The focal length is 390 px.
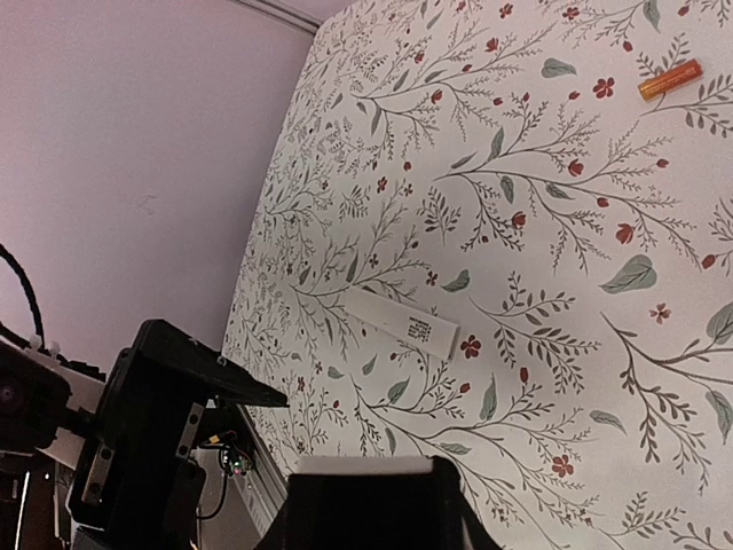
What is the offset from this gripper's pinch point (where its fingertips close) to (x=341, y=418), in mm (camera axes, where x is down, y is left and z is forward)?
(93, 27, 280)

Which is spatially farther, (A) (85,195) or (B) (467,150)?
(A) (85,195)

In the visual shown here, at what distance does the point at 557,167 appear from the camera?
0.230m

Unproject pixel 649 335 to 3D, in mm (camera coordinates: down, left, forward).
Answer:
(32, -147, 165)

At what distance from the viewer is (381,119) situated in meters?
0.415

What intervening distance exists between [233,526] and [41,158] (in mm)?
747

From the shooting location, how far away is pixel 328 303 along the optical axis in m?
0.436

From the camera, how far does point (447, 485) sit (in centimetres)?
7.5

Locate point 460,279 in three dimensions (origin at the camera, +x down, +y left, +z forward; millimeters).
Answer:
(4, -69, 285)

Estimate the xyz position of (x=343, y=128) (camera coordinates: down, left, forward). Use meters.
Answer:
(-0.188, 0.033, 0.486)

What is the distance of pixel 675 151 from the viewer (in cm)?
16.4

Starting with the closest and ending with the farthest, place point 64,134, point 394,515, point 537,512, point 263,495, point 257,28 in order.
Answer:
1. point 394,515
2. point 537,512
3. point 263,495
4. point 64,134
5. point 257,28

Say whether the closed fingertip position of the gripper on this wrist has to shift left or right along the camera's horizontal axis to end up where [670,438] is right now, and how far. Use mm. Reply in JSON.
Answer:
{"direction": "right", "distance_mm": 150}

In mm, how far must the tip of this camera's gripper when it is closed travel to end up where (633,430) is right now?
156

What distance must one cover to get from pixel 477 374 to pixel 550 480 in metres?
0.089

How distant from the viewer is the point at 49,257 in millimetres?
558

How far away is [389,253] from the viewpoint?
0.358 metres

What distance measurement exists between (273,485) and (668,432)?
0.479 meters

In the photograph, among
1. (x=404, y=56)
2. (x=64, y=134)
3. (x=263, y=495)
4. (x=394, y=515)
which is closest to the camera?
(x=394, y=515)

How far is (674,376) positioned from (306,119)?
0.602 m

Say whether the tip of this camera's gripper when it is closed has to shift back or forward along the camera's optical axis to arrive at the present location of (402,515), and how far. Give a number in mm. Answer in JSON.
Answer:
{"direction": "back", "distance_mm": 28}

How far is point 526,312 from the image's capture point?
0.234m

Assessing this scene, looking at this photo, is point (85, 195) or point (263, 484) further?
point (85, 195)

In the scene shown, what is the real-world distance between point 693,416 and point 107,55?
2.913 ft

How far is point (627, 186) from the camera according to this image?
18.8 cm

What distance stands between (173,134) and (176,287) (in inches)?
11.64
